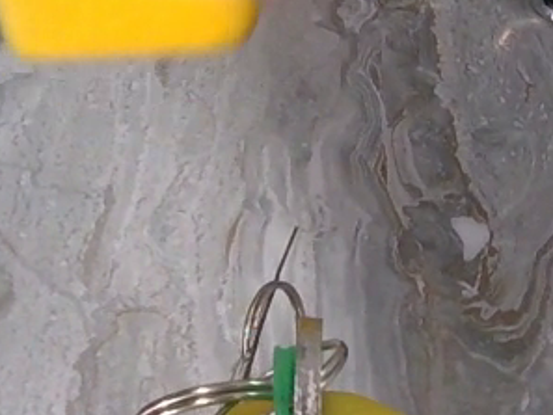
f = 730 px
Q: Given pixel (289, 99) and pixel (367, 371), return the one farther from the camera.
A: pixel (289, 99)
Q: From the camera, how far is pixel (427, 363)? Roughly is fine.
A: about 315 millimeters
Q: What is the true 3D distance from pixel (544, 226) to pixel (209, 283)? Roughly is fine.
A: about 165 millimeters
